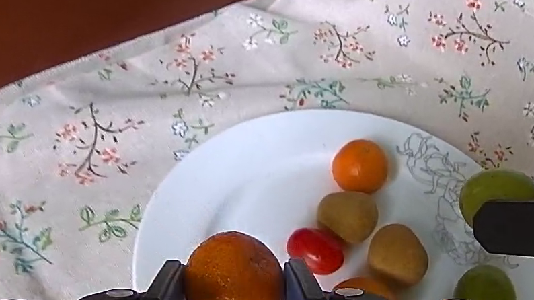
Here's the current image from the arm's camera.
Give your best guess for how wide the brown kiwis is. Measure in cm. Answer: Roughly 2.8 cm.
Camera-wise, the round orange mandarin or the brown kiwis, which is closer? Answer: The round orange mandarin.
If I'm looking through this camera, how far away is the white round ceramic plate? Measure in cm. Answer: Roughly 26.3 cm.
